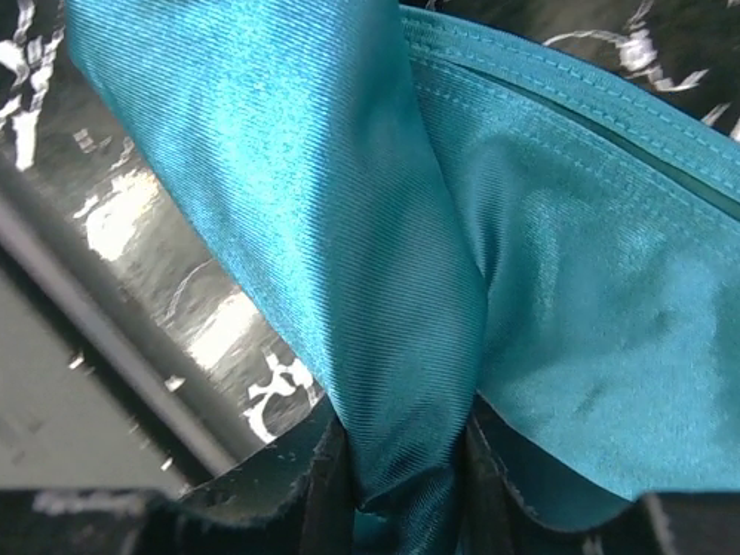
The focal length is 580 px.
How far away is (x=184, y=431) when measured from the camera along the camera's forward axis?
0.21m

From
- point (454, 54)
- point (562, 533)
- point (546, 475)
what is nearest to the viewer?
point (562, 533)

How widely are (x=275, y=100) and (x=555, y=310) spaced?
0.238 feet

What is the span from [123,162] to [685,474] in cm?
17.4

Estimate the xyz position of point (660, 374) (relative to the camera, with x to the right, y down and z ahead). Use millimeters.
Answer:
(64, 21, 122)

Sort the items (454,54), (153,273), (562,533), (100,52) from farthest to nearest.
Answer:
(153,273) → (454,54) → (100,52) → (562,533)

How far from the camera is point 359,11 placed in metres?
0.10

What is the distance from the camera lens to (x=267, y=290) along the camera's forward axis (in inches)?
4.38

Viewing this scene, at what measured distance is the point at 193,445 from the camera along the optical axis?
21.0 cm

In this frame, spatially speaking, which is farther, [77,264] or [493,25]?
[77,264]

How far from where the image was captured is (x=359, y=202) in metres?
0.10

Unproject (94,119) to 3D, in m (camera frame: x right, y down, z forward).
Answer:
(-0.082, -0.047, 0.181)

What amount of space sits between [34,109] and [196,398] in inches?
4.12

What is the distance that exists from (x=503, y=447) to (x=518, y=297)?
42 mm

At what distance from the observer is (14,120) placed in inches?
7.70

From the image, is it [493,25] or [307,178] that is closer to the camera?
[307,178]

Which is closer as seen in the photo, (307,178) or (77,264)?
(307,178)

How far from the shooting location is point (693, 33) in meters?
0.11

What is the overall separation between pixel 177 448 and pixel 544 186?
16.0cm

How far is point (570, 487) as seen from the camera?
7.5cm

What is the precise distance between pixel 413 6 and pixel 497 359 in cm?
7.9

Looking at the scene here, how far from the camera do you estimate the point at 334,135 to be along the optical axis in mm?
97

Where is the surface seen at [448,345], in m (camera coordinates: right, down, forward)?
(0.015, 0.013, 0.108)
